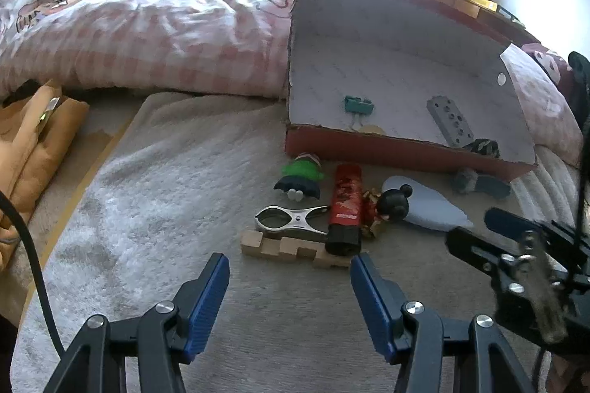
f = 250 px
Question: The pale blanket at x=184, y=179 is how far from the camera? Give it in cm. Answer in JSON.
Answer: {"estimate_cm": 18.4}

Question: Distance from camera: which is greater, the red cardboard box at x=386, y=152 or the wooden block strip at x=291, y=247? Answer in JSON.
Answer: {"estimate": "red cardboard box"}

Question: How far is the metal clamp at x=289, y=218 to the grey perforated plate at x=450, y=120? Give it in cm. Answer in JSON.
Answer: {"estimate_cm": 21.0}

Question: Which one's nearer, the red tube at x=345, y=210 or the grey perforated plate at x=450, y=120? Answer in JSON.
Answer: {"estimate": "red tube"}

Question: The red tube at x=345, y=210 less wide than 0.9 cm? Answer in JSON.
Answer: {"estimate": false}

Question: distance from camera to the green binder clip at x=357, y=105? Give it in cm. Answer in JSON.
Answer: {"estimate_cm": 21.7}

